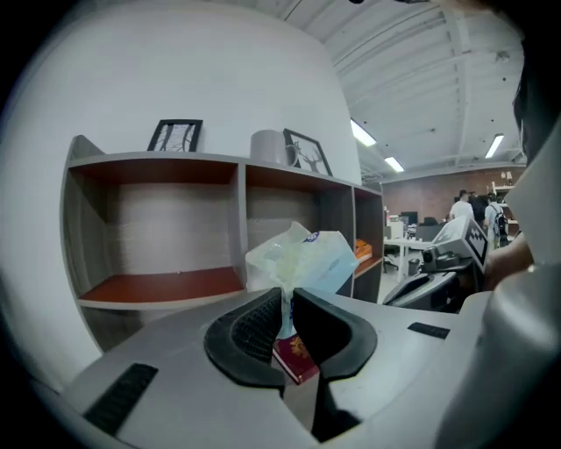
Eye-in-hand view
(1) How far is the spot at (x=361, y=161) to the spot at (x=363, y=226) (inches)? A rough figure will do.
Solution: That's roughly 150in.
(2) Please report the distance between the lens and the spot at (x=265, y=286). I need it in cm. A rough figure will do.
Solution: 11cm, roughly.
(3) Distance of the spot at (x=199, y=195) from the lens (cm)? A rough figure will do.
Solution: About 27cm.
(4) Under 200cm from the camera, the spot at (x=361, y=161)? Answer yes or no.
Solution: No
